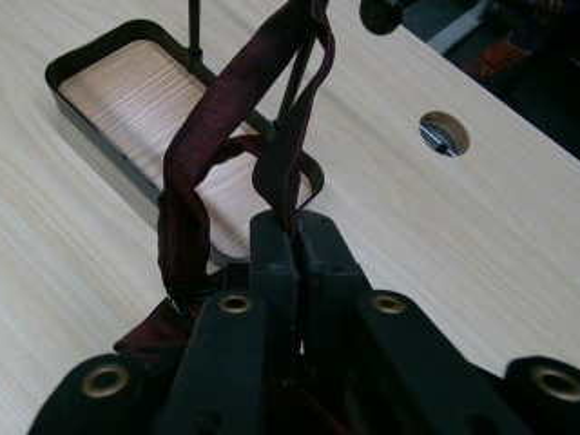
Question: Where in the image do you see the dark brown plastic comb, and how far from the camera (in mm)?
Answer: No dark brown plastic comb visible.

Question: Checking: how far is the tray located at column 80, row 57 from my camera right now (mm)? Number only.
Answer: 281

